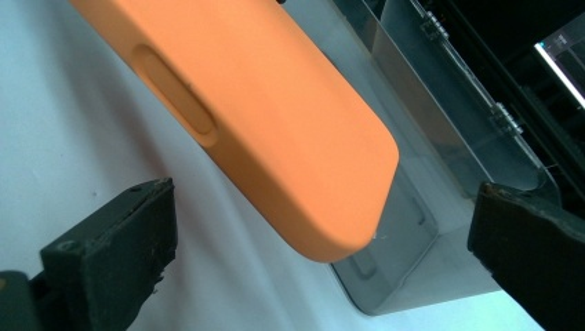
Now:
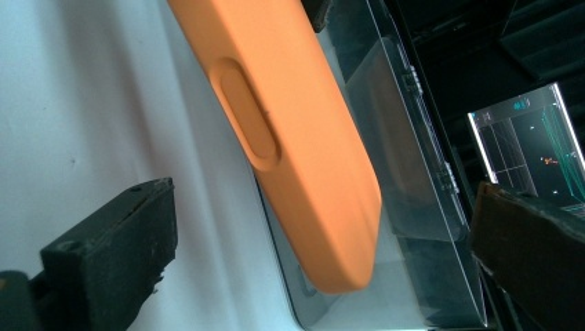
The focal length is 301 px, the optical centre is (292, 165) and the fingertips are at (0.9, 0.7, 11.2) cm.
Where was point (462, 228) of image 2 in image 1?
[538, 172]
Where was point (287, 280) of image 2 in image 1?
[337, 271]
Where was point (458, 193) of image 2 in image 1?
[522, 134]
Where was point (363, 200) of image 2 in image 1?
[362, 155]
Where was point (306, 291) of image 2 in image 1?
[362, 275]
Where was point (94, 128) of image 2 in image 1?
[109, 162]
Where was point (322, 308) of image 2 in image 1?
[386, 288]
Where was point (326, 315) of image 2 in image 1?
[393, 293]
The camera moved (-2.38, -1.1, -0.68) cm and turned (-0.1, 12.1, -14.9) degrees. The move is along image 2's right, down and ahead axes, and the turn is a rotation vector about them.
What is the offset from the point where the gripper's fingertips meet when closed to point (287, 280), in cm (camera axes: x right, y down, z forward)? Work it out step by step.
Same point in image 1: (337, 271)
Lens distortion: small
Corrected for the turn = (337, 271) rotated by (0.1, -12.1, 14.9) degrees = (245, 270)
Disparity in x = 245 - 287 = -42 px
Pixels from centre = 245 - 292 = -47 px
Depth = (focal length · move right - pixels from centre · move ahead) / disparity = (301 · (-2.38) - (-47) · (-0.68)) / (-42) = (-716.38 - 31.96) / (-42) = -748.34 / (-42) = 17.8 cm
Right of the camera = (x - centre x) · depth / focal length = (287 - 292) · 17.8 / 301 = -0.3 cm
Down from the camera = (y - centre y) · depth / focal length = (280 - 165) · 17.8 / 301 = 6.8 cm
Offset = (right, down, depth) - fingertips = (-0.3, 6.8, 17.8) - (0.9, 0.7, 11.2) = (-1.2, 6.1, 6.6) cm
Between the fingers? no
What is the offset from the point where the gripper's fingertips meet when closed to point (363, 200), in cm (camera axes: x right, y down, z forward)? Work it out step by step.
Same point in image 1: (362, 155)
Lens distortion: small
Corrected for the turn = (362, 155) rotated by (0.1, -12.1, 14.9) degrees = (298, 164)
Disparity in x = 298 - 363 = -65 px
Pixels from centre = 298 - 292 = 6 px
Depth = (focal length · move right - pixels from centre · move ahead) / disparity = (301 · (-2.38) - 6 · (-0.68)) / (-65) = (-716.38 - (-4.08)) / (-65) = -712.3 / (-65) = 11.0 cm
Right of the camera = (x - centre x) · depth / focal length = (363 - 292) · 11.0 / 301 = 2.6 cm
Down from the camera = (y - centre y) · depth / focal length = (200 - 165) · 11.0 / 301 = 1.3 cm
Offset = (right, down, depth) - fingertips = (2.6, 1.3, 11.0) - (0.9, 0.7, 11.2) = (1.7, 0.6, -0.2) cm
Between the fingers? yes
